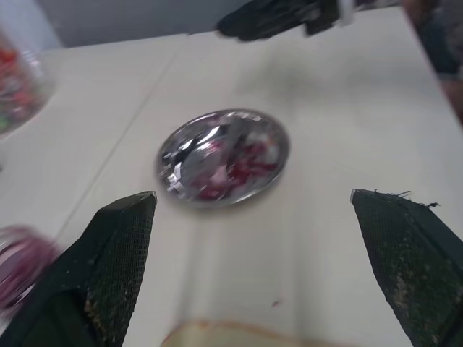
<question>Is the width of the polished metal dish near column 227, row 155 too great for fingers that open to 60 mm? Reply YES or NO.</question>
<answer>YES</answer>
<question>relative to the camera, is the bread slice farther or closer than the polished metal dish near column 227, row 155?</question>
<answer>closer</answer>
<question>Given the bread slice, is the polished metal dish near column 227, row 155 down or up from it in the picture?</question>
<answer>up</answer>
